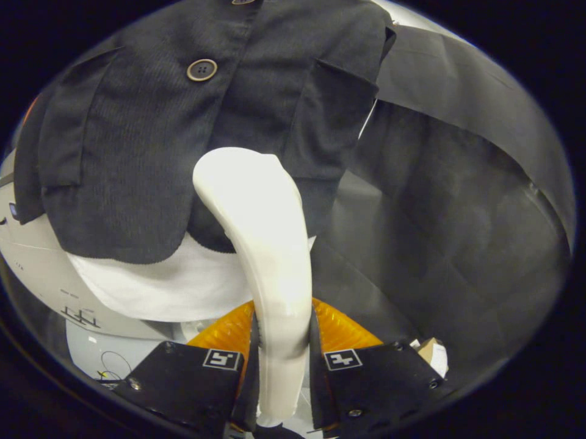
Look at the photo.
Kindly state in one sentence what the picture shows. The picture shows a gripper holding a long, curved white object in front of a dark, buttoned garment.
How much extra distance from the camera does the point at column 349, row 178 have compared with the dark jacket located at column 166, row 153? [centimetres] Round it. 68
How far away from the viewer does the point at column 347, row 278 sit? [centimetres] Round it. 80
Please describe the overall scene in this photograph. A gripper with black jaws and orange pads holds a smooth white object with a rounded head and a long handle. Beyond it is a dark garment with buttons, with white material beneath its lower edge. A large expanse of dark grey or black material fills the right side of the view.
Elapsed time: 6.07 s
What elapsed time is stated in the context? The stated elapsed time is 6.07 s.
